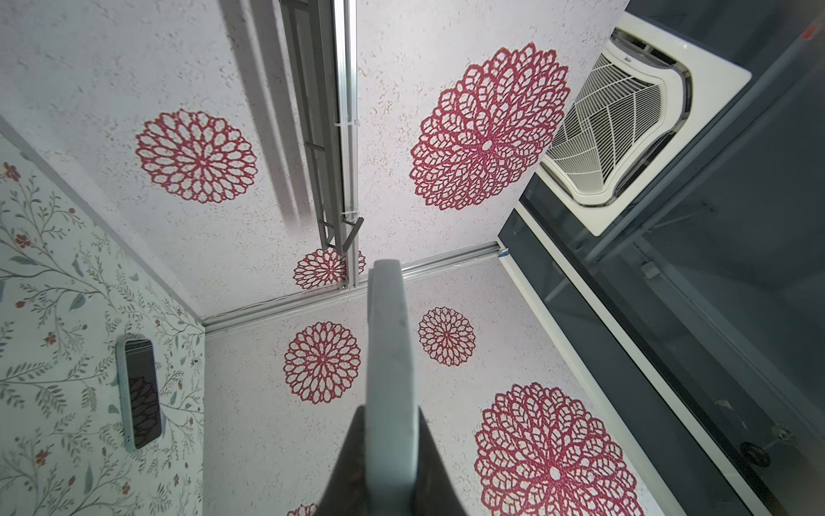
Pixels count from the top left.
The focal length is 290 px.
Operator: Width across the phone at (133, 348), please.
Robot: Around 5.9 centimeters.
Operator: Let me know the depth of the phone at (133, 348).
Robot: Around 44.2 centimeters.
